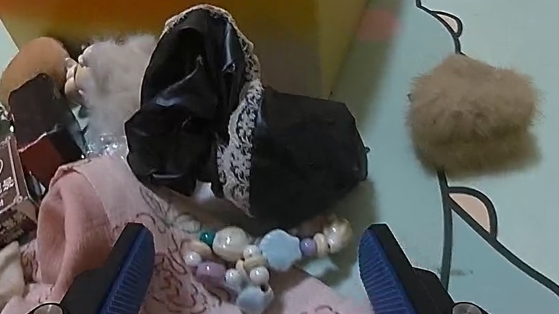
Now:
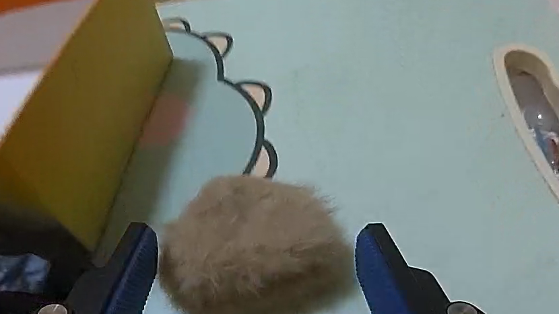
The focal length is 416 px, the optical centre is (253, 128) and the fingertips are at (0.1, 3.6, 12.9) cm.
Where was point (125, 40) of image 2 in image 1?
out of view
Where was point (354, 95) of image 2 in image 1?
[523, 38]
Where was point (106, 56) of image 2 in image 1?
out of view
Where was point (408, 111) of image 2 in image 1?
out of view
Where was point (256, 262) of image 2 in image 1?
[495, 105]
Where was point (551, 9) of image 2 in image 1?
out of view
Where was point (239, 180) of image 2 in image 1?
[470, 58]
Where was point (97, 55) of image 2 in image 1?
out of view
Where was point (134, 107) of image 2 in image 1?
[359, 6]
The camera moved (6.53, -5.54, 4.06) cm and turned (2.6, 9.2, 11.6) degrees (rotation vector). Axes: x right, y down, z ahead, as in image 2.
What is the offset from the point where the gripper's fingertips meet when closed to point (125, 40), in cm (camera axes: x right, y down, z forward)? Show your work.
Same point in image 1: out of view, so can't triangulate
Depth ≈ 18.1 cm
Right of the camera ≈ -5.8 cm
Down from the camera ≈ -4.0 cm
From the fingertips = (right, down, depth) − fingertips = (-5.8, -4.0, 18.1) − (0.1, 3.6, 12.9) = (-5.9, -7.6, 5.2) cm
Would the fingertips close on that exact spot? no
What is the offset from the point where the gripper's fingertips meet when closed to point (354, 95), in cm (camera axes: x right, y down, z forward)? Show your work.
Same point in image 1: (523, 38)
Lens distortion: too large to triangulate
Depth ≈ 19.0 cm
Right of the camera = (x − centre x) × depth ÷ focal length = (354 − 253) × 19.0 ÷ 416 = 4.6 cm
Down from the camera = (y − centre y) × depth ÷ focal length = (95 − 128) × 19.0 ÷ 416 = -1.5 cm
From the fingertips = (right, down, depth) − fingertips = (4.6, -1.5, 19.0) − (0.1, 3.6, 12.9) = (4.5, -5.1, 6.1) cm
Would the fingertips close on that exact spot? no
